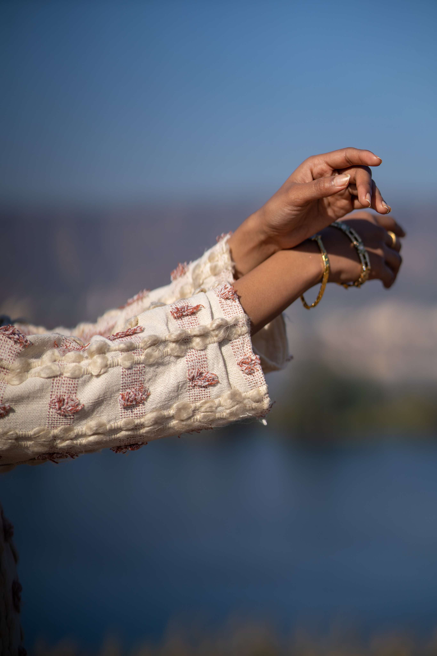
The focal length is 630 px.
Estimate the distance that separates the gold bangle bracelet at <324, 273> and the point at <310, 253>. Give it in centimetres. Around 2.4 cm.
Camera distance of the gold bangle bracelet at <324, 273> in centimetres? Around 61.0 cm.
Compare the depth of the point at <306, 245> and the point at <160, 327>; which is closer to the camera? The point at <160, 327>.
I need to know which is nearer the camera, the point at <310, 253> or the point at <101, 408>. The point at <101, 408>.
Any idea how far the point at <160, 327> is from the point at <306, 245> in centimetres? Around 19.3 cm.
